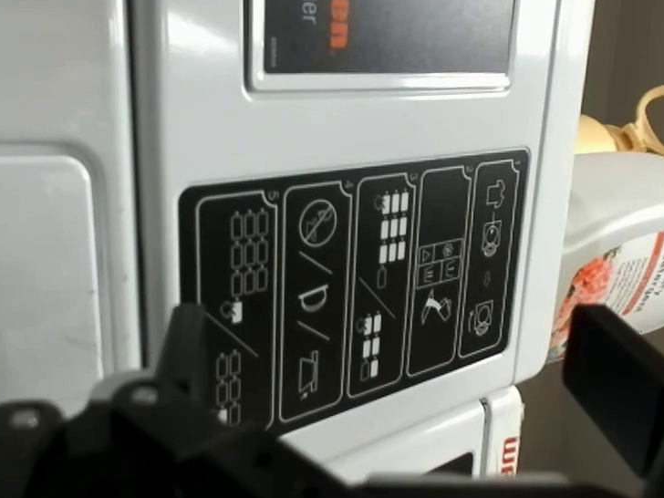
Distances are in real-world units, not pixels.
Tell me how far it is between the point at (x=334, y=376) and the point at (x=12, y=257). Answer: about 0.147 meters
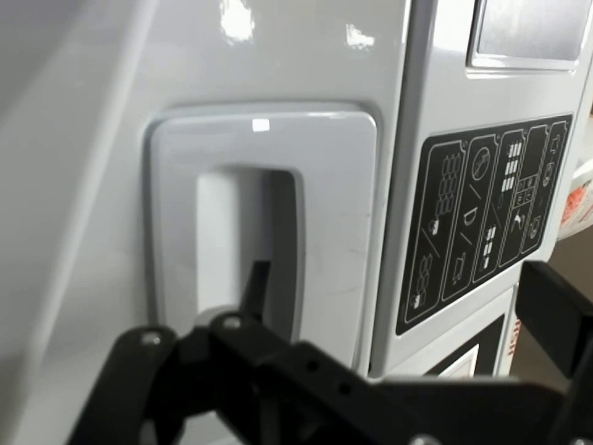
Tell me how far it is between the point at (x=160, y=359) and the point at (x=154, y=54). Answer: about 0.087 meters
